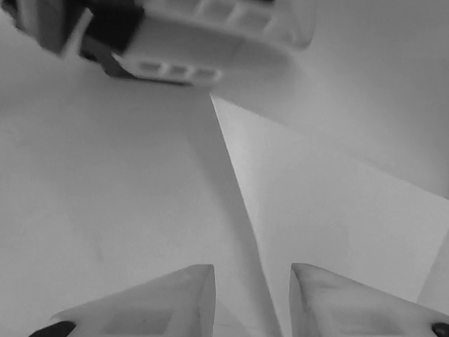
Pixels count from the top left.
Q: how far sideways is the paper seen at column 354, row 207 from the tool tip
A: Right: 4.0 centimeters.
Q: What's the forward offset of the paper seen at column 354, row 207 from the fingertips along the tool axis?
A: About 5.3 centimeters.
